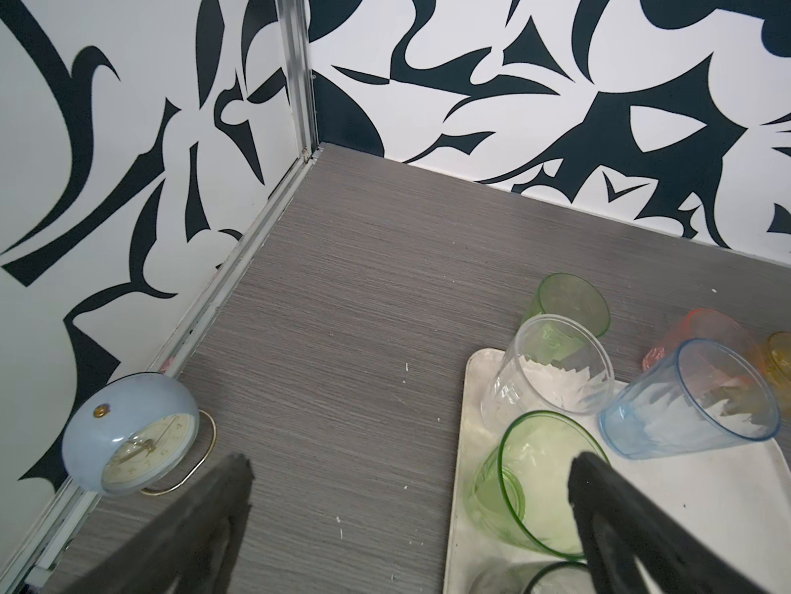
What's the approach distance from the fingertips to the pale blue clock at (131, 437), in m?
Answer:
0.115 meters forward.
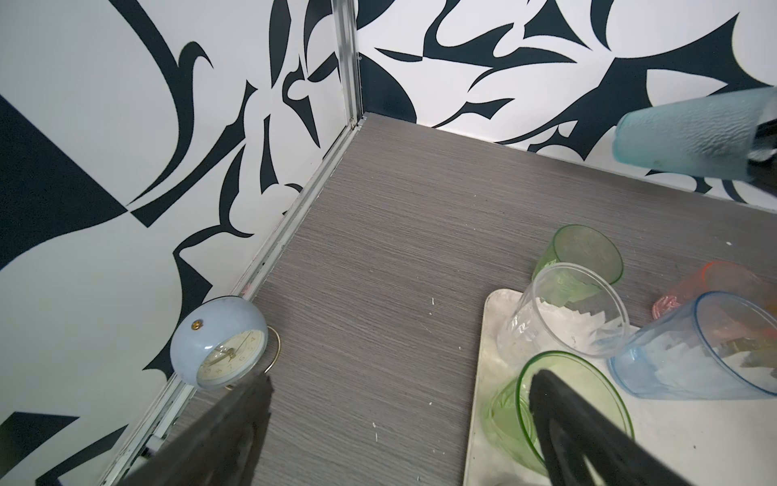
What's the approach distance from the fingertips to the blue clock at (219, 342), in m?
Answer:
0.131 meters forward.
